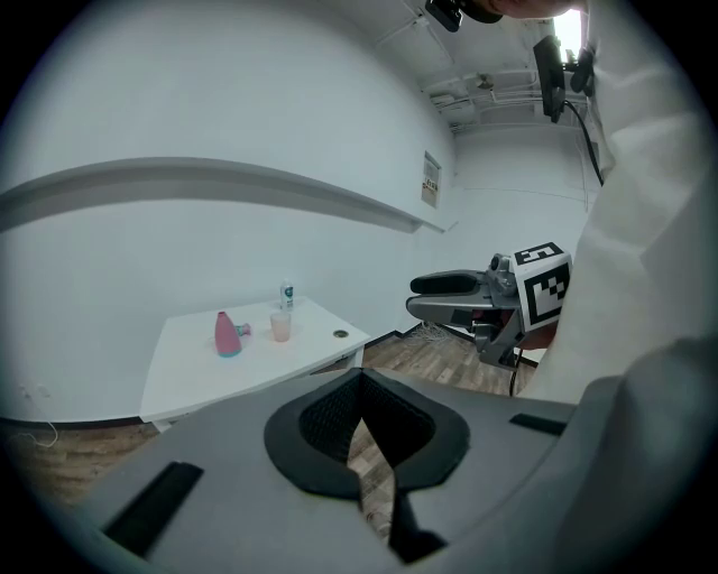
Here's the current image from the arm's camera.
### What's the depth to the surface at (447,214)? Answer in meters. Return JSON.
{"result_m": 2.109}

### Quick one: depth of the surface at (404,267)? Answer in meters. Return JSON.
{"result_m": 1.898}

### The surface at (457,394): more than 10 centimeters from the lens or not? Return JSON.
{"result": false}

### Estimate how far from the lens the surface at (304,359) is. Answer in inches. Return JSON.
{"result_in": 20.9}

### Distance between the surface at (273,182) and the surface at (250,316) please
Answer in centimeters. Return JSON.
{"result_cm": 73.9}

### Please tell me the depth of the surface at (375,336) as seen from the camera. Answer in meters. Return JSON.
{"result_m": 1.874}

